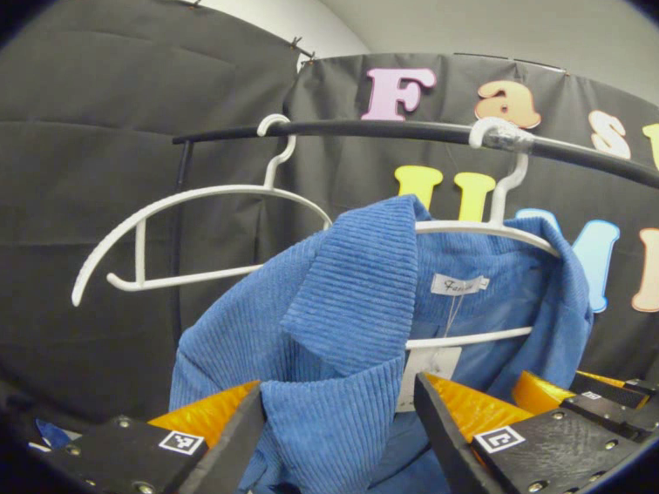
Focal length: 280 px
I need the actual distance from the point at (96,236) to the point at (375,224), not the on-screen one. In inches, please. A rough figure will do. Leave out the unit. 36
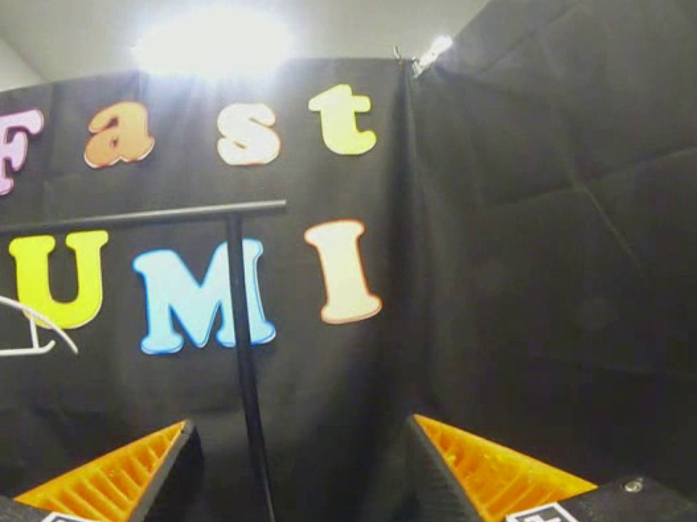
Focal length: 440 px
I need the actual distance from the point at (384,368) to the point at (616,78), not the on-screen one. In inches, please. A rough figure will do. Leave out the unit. 36
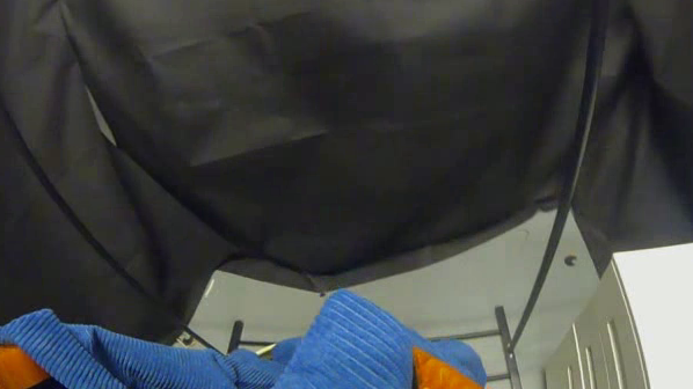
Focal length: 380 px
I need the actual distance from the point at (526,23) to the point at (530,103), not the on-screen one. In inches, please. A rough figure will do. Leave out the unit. 10
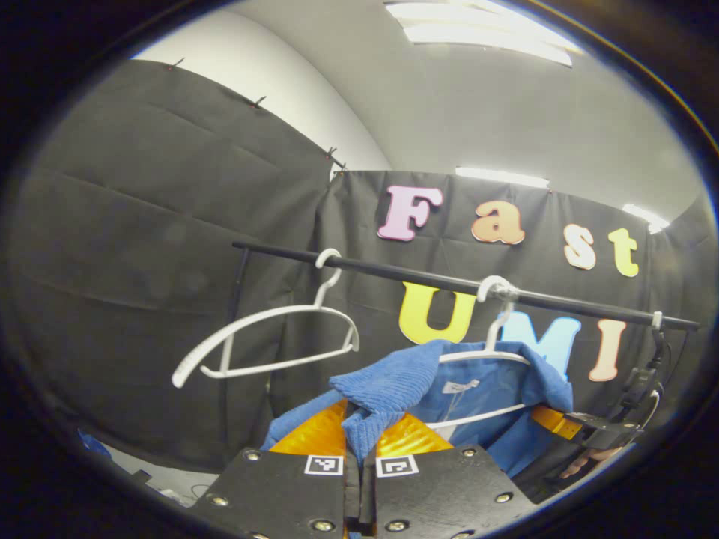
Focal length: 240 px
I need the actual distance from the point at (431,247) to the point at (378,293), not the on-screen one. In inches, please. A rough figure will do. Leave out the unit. 14
